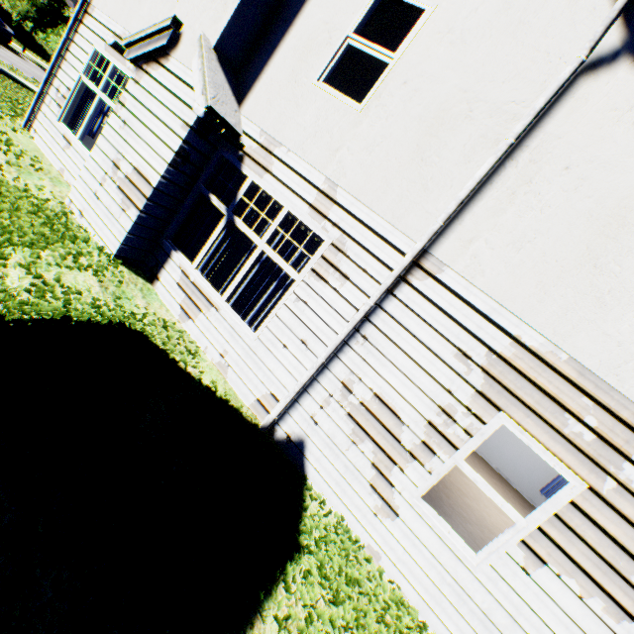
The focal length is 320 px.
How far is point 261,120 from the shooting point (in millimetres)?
5285

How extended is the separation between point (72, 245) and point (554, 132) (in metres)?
6.93

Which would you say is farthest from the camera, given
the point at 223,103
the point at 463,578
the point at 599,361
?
the point at 223,103

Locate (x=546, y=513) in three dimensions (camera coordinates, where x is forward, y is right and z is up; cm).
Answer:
(343, 248, -213)

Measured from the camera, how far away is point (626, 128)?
132 inches

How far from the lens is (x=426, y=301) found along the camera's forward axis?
4.06m

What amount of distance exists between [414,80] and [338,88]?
11162 millimetres

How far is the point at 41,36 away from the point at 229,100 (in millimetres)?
51771

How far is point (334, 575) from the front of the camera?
3.49m

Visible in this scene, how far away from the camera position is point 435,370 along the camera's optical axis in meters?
3.97

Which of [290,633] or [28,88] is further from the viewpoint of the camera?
[28,88]

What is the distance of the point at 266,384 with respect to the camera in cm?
493

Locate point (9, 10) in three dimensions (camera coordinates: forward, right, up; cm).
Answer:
(3722, -3611, 3600)

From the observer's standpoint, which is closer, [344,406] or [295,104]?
[344,406]

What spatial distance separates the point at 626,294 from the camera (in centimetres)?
328

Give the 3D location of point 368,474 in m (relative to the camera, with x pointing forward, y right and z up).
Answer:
(4.23, 0.68, -2.09)

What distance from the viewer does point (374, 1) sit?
462 cm

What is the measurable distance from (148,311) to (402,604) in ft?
17.8

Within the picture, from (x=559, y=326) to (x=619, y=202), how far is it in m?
1.42

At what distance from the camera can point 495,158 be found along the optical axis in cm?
373

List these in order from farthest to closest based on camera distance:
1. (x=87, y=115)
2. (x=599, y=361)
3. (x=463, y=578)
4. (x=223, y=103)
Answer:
(x=87, y=115)
(x=223, y=103)
(x=463, y=578)
(x=599, y=361)

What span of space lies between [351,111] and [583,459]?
5.23 metres

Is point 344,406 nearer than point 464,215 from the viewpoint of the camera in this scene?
No
